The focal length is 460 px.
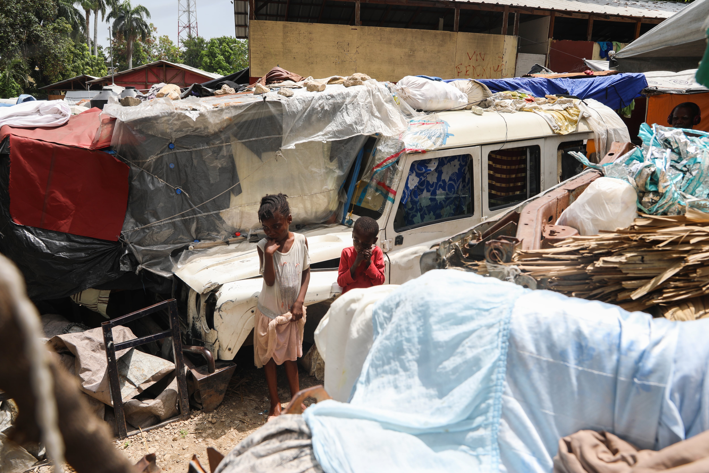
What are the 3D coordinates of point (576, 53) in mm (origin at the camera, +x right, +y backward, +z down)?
(6355, -13250, -5244)

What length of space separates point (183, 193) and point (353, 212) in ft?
4.66

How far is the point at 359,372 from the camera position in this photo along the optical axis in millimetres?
1863

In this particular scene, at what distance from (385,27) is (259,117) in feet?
31.7

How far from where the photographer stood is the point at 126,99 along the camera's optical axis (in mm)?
3664

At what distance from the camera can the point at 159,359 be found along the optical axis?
11.6ft

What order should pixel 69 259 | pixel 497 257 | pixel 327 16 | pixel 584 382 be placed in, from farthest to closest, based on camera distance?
pixel 327 16
pixel 69 259
pixel 497 257
pixel 584 382

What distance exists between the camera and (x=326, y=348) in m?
2.03

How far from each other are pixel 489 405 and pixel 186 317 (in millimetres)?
2758

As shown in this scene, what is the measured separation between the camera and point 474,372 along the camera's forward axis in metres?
1.44

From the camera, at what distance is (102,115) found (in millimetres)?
3637

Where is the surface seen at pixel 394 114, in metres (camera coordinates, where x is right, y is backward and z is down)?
(0.37, -4.27, -1.12)

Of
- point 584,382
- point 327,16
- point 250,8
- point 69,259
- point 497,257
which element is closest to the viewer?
point 584,382

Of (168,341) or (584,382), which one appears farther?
(168,341)

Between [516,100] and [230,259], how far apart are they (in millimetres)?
3764

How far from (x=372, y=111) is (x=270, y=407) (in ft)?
8.62

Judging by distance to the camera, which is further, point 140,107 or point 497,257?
point 140,107

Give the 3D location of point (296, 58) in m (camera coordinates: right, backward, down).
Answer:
(-1.39, -11.10, -4.28)

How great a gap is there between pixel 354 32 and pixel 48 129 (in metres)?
9.04

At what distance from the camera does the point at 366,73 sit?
37.5 ft

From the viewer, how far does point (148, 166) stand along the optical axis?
3553mm

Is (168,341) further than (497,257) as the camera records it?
Yes

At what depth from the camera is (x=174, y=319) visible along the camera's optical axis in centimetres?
335
